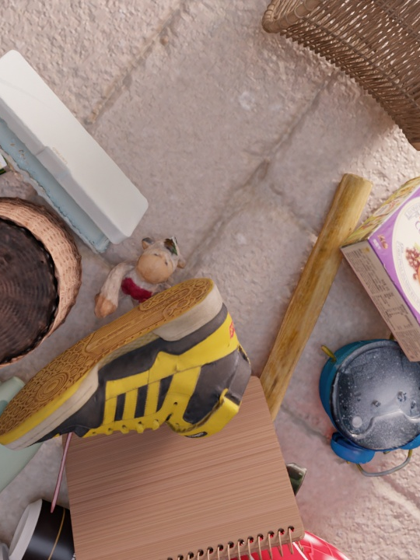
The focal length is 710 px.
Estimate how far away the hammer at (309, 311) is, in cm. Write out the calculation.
Edges: (362, 176), (266, 403)
Physical span parallel to the image plane: about 25.6 cm
Span in pixels = sqrt((362 - 266)^2 + (403 - 176)^2) = 246 px
Distance from the camera = focal length * physical span / span in pixels = 710 * 25.6 / 246 = 73.9 cm
